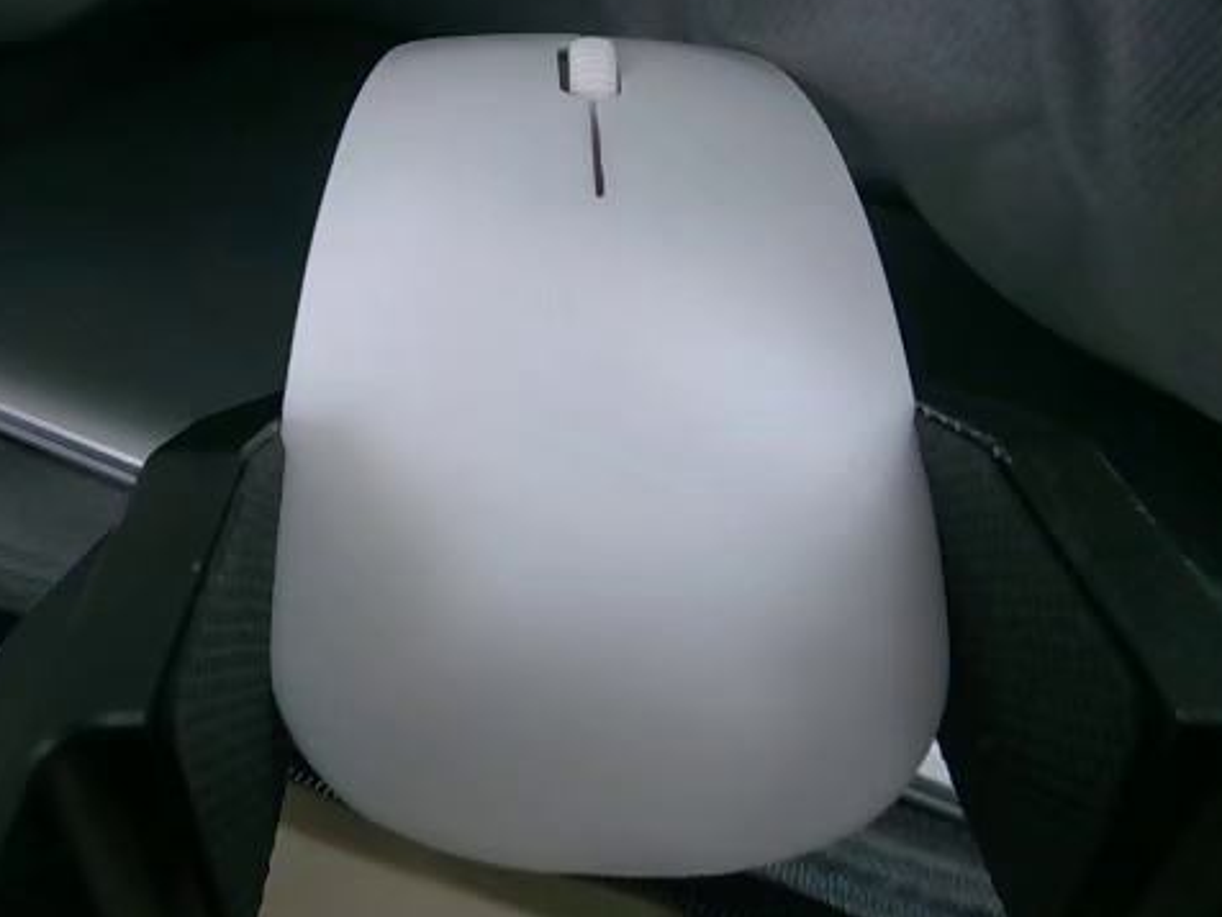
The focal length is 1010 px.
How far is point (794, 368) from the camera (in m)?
0.081
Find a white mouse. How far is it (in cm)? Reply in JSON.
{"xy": [612, 610], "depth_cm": 7.4}
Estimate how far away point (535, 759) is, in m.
0.072
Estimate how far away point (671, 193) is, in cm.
9.6
